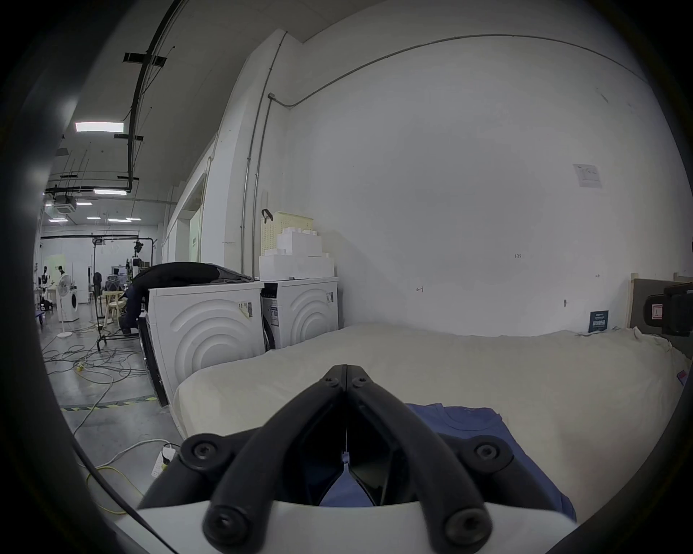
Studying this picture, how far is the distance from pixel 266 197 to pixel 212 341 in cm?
165.4

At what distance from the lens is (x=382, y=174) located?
141.2 centimetres

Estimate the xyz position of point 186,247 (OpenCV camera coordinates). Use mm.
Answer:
(-3399, -630, 3424)

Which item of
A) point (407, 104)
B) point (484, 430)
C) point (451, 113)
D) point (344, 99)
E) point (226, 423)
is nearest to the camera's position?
point (484, 430)

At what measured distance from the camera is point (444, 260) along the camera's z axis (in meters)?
1.192

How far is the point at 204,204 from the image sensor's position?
6.800 ft

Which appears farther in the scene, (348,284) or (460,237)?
(348,284)

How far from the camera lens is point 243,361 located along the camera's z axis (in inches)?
28.77

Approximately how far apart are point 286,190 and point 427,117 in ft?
5.198

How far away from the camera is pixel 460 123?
1025mm

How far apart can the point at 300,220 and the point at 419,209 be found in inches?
34.72

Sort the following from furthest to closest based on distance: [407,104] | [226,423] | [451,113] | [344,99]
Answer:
[344,99] → [407,104] → [451,113] → [226,423]

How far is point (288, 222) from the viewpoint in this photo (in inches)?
56.01

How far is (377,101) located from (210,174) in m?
2.135

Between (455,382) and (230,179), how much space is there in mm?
2215

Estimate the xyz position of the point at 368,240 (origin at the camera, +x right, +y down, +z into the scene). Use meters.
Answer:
(0.159, -0.280, 1.510)

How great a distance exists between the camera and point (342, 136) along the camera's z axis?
1.603 metres

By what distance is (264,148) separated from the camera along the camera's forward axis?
1.852 meters

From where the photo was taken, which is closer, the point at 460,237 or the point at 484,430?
the point at 484,430

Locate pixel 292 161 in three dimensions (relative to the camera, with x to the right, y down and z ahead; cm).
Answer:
(-61.8, -131.0, 201.1)

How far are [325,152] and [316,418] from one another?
2.088 meters

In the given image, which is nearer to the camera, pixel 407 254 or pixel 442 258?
pixel 442 258

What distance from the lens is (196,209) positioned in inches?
121.67
